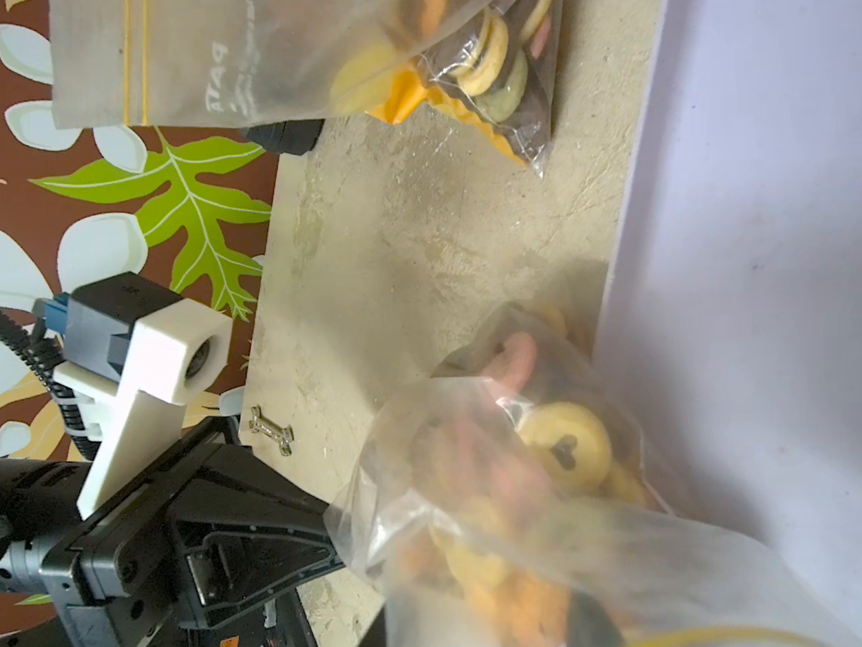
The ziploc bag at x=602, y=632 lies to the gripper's right.
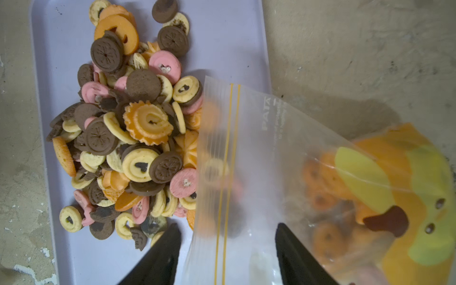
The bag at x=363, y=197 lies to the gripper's right.
